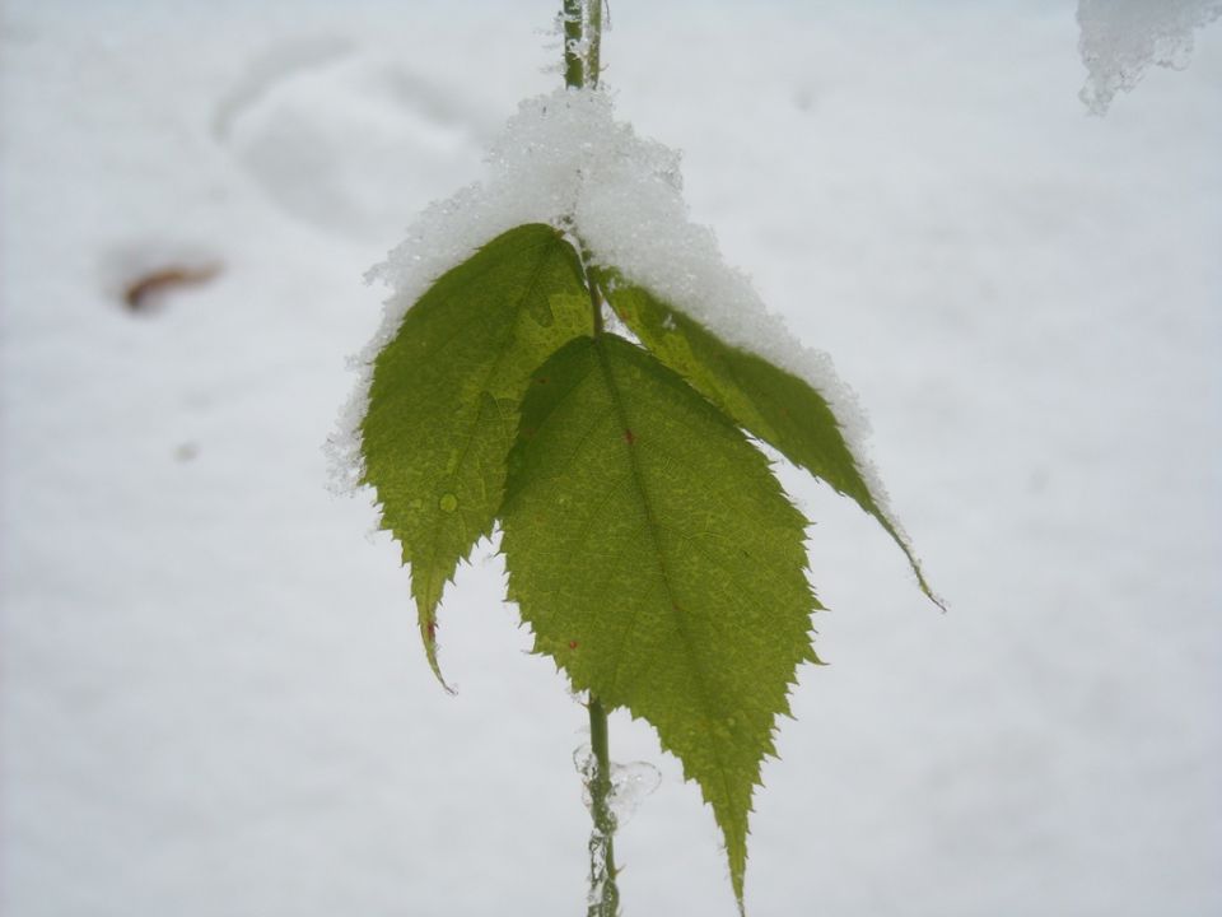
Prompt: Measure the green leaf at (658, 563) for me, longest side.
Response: 0.062 m.

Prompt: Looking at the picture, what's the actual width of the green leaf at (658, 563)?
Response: 0.031 m.

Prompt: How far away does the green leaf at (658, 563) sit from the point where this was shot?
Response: 0.166 m.

